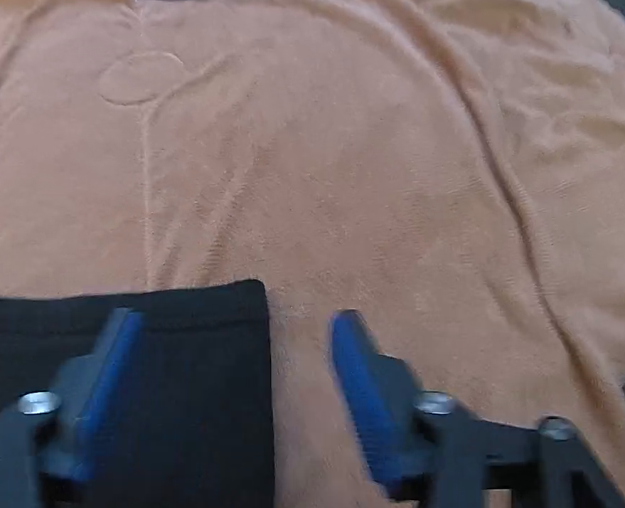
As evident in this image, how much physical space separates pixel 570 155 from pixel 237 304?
9.15 inches

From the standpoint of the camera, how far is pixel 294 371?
0.19m

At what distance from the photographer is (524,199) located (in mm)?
235

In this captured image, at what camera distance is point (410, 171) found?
0.24 m

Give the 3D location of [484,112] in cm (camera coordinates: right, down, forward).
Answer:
(11.6, -8.8, 26.5)

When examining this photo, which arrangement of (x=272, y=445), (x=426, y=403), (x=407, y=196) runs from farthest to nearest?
(x=407, y=196) > (x=272, y=445) > (x=426, y=403)

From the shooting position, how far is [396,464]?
0.07 meters

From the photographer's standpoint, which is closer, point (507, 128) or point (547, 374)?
point (547, 374)

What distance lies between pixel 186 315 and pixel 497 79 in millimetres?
261

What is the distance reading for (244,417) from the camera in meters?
0.17

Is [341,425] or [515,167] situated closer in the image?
[341,425]

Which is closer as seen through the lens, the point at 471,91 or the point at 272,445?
the point at 272,445

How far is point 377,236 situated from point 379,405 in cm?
14.3

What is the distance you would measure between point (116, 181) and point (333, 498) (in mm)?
202

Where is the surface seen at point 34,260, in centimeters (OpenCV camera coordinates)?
(-14.5, 0.7, 20.0)

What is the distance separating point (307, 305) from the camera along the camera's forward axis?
20.5 centimetres

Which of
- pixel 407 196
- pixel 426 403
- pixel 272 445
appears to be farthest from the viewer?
pixel 407 196

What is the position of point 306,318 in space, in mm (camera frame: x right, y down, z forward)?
(-2, 29, 202)

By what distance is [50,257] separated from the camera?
7.99 inches

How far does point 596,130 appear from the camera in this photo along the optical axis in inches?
10.63

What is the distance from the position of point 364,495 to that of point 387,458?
4.20 inches

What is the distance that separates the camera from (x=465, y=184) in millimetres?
239

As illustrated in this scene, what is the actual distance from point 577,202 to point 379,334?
0.15 m
